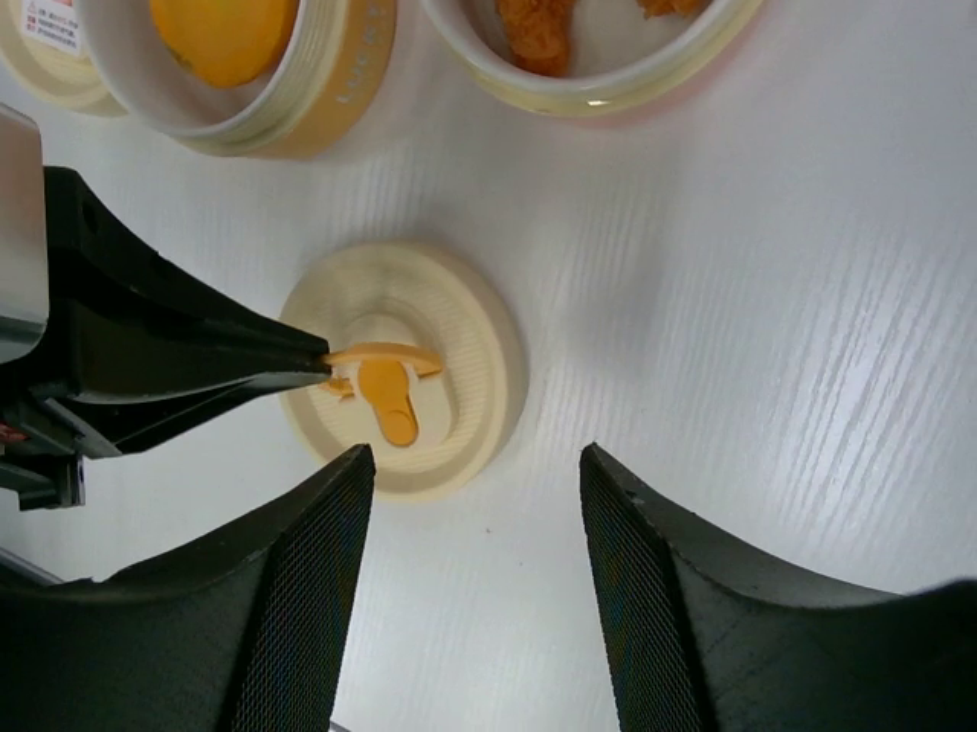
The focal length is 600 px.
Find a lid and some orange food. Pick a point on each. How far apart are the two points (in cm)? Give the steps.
Lid: at (412, 298), depth ≈ 24.6 cm
Orange food: at (229, 41), depth ≈ 22.6 cm
Gap in the image plane ≈ 11.7 cm
Depth gap = 24.6 − 22.6 = 2.0 cm
Total distance = √(gap in the image plane² + depth gap²) = √(11.7² + 2.0²) = 11.9 cm
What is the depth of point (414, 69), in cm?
24.2
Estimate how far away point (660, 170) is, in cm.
21.8
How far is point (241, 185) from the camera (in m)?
0.283
